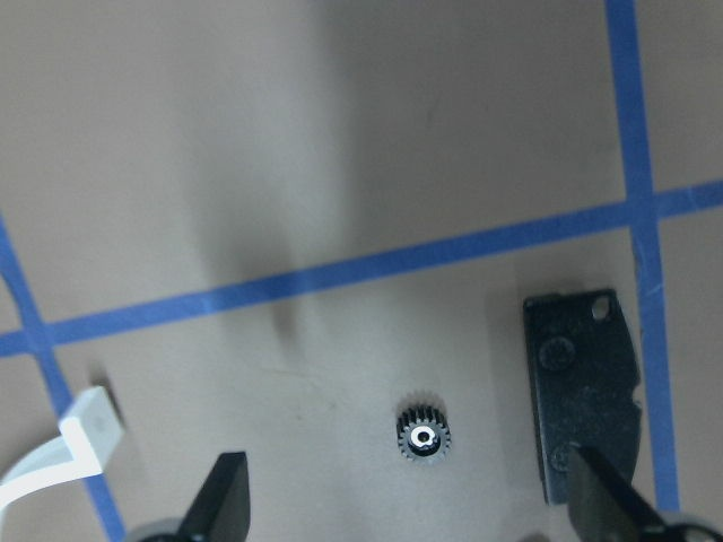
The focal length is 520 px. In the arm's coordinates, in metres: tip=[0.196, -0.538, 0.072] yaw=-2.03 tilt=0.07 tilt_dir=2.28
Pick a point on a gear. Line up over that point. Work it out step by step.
Gear: pixel (423, 429)
Going straight down, the gripper lands at: (398, 384)
Gap right in the image ≈ 0.009 m
Gap up in the image ≈ -0.019 m
Image right, in the arm's axes = (cos(yaw), sin(yaw)) = (cos(-2.03), sin(-2.03)) = (-0.443, -0.896)
Image up, in the arm's axes = (-sin(yaw), cos(yaw)) = (0.896, -0.443)
Move = gap right · image right + gap up · image up = 0.009 · (-0.443, -0.896) + (-0.019) · (0.896, -0.443) = (-0.021, 0.000) m
Target = tip + move = (0.196, -0.538) + (-0.021, 0.000) = (0.175, -0.538) m
Length of the move = √((-0.021)² + 0.000²) = 0.021 m
Lined up to begin with (within 0.02 m)? 0.021 ≥ 0.02, so no
